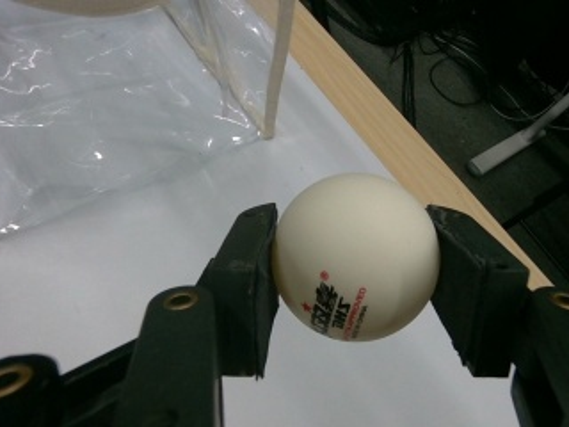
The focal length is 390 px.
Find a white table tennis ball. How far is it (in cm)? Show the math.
Location: (354, 244)
Edge pixels: (272, 257), (438, 257)
Apparent size = 438 − 272 = 166 px
True size ≈ 3.5 cm
Depth = focal length × true size ÷ apparent size = 390 × 3.5 ÷ 166 = 8.2 cm
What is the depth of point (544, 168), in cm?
151.5
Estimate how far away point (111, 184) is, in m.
0.310
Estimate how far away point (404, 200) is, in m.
0.085
